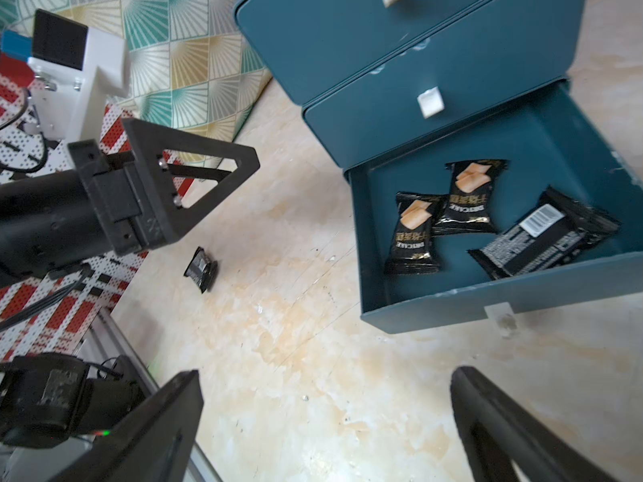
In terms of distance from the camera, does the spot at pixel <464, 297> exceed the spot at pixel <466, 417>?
yes
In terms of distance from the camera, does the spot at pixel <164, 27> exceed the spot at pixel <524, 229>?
yes
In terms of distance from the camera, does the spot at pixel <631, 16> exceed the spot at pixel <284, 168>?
no
